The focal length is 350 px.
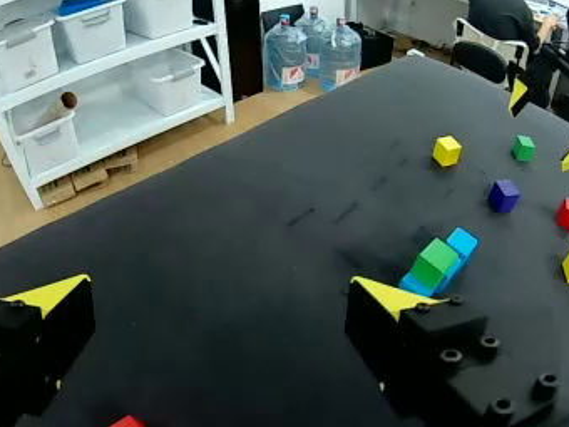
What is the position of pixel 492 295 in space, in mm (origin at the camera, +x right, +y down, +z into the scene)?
(232, 98, 334)

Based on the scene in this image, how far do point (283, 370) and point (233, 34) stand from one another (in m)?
1.811

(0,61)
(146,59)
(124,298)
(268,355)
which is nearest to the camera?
(268,355)

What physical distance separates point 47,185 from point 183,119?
75.0 cm

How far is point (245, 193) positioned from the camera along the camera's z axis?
0.440 m

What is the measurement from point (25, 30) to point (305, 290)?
1308mm

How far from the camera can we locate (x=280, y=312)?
1.075 ft

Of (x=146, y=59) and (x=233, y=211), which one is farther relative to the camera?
(x=146, y=59)

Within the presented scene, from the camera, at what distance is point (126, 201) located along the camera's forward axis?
1.365 feet

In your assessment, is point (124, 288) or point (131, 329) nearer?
point (131, 329)

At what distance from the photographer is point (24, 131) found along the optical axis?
115.6cm

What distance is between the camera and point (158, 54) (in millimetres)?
1574

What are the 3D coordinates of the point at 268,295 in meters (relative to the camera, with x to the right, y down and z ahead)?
(-0.014, 0.080, 0.340)

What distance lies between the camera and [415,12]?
276.7 centimetres

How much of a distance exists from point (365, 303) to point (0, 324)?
9.4cm

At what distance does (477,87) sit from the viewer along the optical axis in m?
0.699

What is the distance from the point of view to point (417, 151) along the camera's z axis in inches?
20.23

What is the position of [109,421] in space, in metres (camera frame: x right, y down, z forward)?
(-0.133, 0.183, 0.234)

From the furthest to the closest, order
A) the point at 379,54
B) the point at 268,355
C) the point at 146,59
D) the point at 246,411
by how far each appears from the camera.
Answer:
the point at 379,54, the point at 146,59, the point at 268,355, the point at 246,411

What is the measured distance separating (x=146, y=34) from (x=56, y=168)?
73.2cm

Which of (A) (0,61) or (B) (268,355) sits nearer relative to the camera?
(B) (268,355)

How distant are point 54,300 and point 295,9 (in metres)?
2.747

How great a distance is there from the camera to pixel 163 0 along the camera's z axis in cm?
123.2
